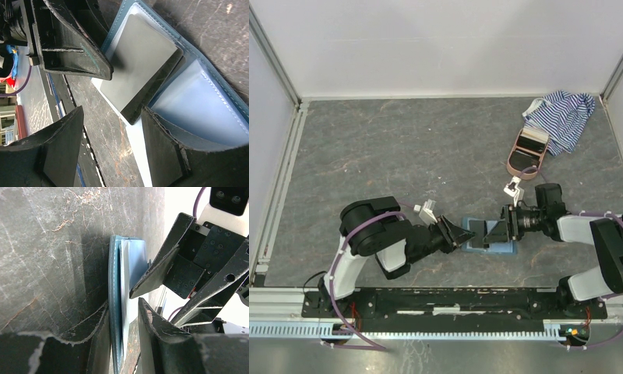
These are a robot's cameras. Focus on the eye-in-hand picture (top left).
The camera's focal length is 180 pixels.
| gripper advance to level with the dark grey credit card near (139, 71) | 0.023 metres |
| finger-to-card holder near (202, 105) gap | 0.069 metres |
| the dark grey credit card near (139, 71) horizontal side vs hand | right |
